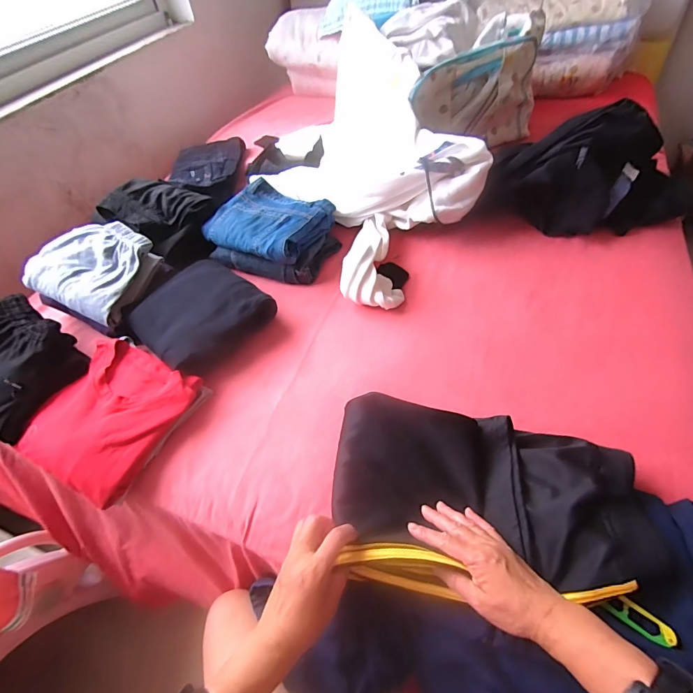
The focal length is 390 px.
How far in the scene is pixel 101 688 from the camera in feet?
3.068

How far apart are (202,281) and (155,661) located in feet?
3.216

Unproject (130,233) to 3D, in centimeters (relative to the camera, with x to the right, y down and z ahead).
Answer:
(-42.5, -22.2, 76.8)

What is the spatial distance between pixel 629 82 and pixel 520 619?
5.549 feet

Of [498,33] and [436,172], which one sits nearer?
[436,172]

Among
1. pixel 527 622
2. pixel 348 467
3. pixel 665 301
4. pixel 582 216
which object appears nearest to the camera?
pixel 527 622

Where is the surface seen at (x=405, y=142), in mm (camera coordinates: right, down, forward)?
(139, -480, 919)

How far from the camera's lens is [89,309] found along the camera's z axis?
2.350 ft

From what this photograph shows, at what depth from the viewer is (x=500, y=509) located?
49.3 cm

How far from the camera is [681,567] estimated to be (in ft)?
1.404

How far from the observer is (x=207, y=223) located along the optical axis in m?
0.857

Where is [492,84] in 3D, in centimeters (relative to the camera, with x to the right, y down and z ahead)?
(36.4, -65.5, 97.4)

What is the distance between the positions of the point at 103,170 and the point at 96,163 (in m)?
0.025

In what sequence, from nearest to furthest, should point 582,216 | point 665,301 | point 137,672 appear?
1. point 665,301
2. point 582,216
3. point 137,672

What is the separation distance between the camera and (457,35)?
0.973 metres

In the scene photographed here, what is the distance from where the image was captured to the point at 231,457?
591mm

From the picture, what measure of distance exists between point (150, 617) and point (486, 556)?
3.341 feet

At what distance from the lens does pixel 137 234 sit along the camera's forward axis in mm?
764

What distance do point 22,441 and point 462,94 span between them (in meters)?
1.160

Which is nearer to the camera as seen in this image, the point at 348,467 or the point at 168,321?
the point at 348,467

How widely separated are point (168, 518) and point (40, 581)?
1.105 ft

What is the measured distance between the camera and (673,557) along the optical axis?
1.399 ft
